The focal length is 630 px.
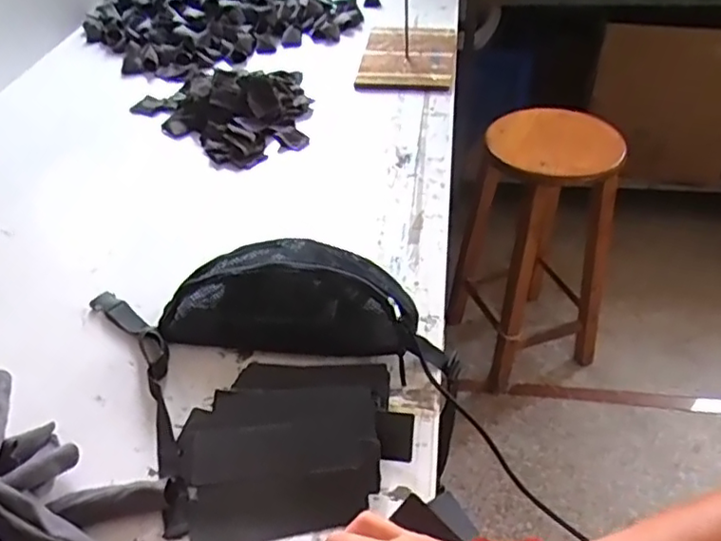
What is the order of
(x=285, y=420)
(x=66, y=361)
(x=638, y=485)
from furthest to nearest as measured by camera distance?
(x=638, y=485)
(x=66, y=361)
(x=285, y=420)

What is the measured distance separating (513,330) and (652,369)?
15.83 inches

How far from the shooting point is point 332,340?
0.709 metres

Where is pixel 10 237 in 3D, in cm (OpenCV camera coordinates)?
(-48.6, -4.6, 87.5)

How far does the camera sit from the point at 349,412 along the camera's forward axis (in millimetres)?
603

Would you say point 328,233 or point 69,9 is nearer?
point 328,233

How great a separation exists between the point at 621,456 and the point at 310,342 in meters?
1.045

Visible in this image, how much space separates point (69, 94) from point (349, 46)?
569mm

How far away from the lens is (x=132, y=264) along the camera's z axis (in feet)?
2.716

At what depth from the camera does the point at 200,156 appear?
99.8 cm

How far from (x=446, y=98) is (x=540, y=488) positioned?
86.2 cm

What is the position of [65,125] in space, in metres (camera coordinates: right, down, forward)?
(-0.542, -0.266, 1.156)

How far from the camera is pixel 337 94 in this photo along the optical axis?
1.165 metres

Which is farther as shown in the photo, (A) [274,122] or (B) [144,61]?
(B) [144,61]

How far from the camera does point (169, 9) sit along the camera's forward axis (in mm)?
1383

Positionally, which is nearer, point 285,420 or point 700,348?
point 285,420

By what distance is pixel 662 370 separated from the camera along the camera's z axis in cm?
163.6

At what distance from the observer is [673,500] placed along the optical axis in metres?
1.426

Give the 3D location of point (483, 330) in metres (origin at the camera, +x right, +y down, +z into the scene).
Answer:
(0.335, 0.164, 1.722)

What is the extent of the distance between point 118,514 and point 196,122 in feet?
2.245

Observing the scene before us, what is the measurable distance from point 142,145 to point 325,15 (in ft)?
1.878

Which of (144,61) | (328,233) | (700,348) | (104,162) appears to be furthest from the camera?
(700,348)

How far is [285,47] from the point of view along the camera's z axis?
1312 mm
